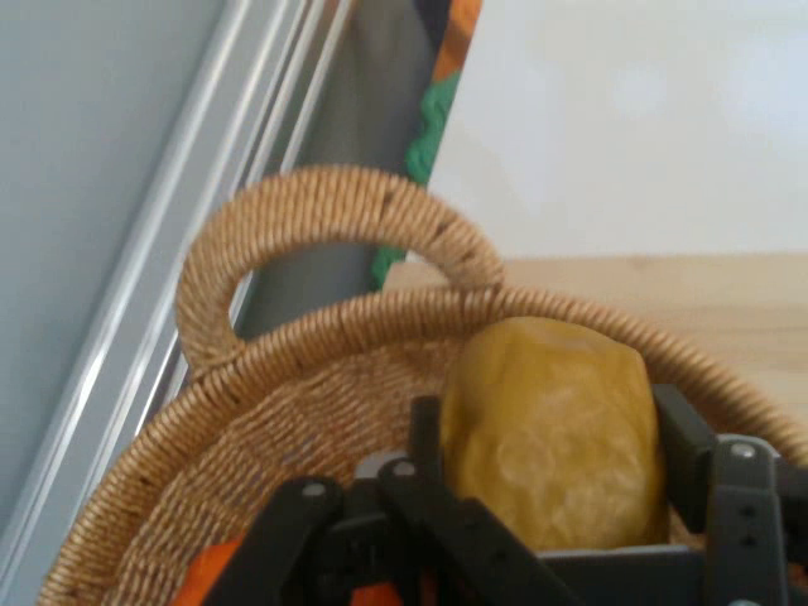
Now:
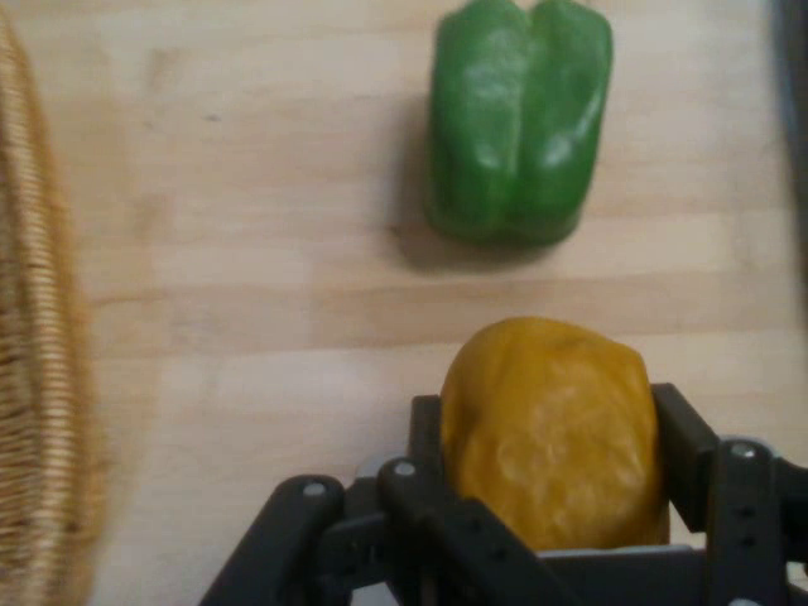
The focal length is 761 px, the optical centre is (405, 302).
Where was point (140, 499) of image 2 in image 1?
out of view
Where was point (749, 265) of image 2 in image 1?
out of view
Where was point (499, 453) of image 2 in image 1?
moved
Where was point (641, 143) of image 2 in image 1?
out of view
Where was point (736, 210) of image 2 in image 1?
out of view
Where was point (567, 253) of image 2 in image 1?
out of view
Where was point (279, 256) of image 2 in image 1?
out of view
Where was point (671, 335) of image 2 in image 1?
out of view
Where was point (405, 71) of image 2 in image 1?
out of view
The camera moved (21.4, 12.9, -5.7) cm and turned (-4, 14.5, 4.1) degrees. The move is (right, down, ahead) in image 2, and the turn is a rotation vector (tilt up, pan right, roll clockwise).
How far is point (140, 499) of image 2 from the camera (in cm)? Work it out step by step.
Same point in image 1: out of view, so can't triangulate
Depth ≈ 29.3 cm
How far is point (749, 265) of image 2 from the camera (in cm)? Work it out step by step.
Same point in image 1: out of view, so can't triangulate
Depth ≈ 29.7 cm
